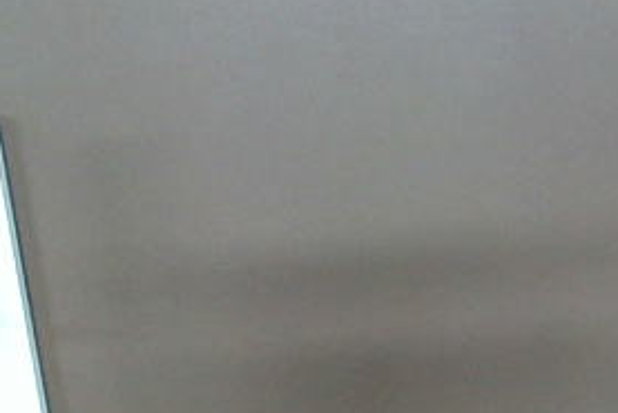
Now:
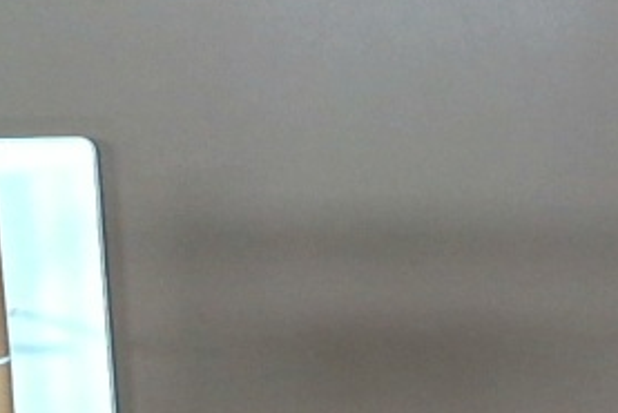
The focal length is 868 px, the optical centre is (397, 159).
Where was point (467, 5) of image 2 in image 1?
out of view
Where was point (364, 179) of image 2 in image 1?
[285, 132]
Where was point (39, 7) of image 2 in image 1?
out of view
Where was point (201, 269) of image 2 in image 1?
[121, 246]
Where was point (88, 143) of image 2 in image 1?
out of view
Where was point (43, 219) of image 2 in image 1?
out of view
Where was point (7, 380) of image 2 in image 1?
out of view
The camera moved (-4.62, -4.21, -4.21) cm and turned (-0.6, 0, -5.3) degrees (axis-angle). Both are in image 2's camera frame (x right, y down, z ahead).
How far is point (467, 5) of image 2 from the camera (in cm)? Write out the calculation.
Same point in image 1: out of view, so can't triangulate
Estimated depth ~ 56.5 cm
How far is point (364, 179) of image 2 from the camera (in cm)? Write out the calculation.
Same point in image 1: (285, 132)
Lens distortion: small
Corrected for the turn = (285, 132) rotated by (0.6, 0, 5.3) degrees = (288, 113)
Parallax in x = 288 - 364 = -76 px
Pixels from centre = 288 - 397 = -109 px
Depth = (focal length * move right - pixels from centre * move ahead) / parallax = (868 * (-4.62) - (-109) * (-4.21)) / (-76) = (-4010.16 - 458.89) / (-76) = -4469.05 / (-76) = 58.8 cm
